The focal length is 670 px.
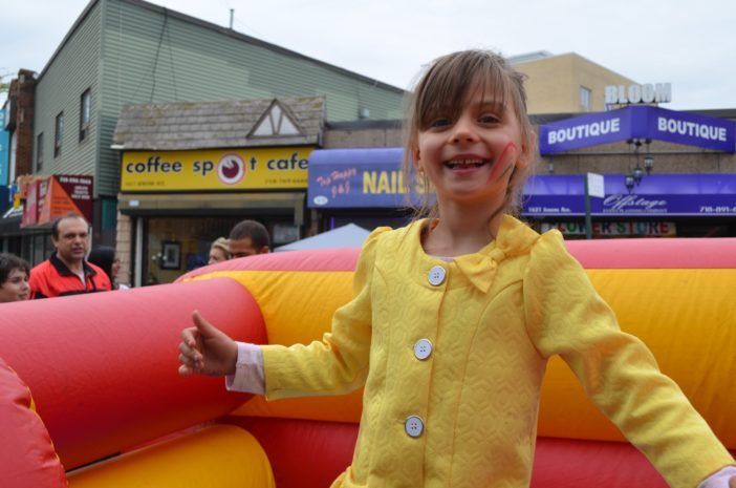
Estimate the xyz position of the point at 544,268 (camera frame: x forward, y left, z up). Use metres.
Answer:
(1.21, -0.32, -0.04)

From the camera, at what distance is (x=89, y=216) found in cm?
1297

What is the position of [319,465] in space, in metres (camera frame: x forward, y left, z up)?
(2.40, 0.18, -0.80)

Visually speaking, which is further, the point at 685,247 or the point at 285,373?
the point at 685,247

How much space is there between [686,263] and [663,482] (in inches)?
25.5

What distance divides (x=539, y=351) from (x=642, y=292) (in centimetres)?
91

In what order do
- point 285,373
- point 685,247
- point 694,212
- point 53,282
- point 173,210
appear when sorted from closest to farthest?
point 285,373
point 685,247
point 53,282
point 694,212
point 173,210

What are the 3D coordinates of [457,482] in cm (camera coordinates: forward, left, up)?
(116, -16, -41)

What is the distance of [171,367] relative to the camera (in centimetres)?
205

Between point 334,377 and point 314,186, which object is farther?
point 314,186

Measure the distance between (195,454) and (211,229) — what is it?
10.4 metres

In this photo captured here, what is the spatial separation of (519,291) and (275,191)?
10.3 meters

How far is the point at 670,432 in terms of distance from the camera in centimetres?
102

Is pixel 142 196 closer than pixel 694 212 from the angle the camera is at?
No

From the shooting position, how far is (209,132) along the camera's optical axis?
38.3 ft

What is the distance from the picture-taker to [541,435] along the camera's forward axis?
6.95ft

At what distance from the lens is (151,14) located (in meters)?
14.0

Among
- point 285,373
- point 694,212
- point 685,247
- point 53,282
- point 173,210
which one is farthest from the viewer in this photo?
point 173,210

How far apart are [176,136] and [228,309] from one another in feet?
33.2

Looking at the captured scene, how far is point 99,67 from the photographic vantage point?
13.3 meters

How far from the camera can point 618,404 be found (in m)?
1.11

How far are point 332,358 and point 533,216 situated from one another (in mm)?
8954

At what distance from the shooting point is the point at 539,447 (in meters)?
2.12
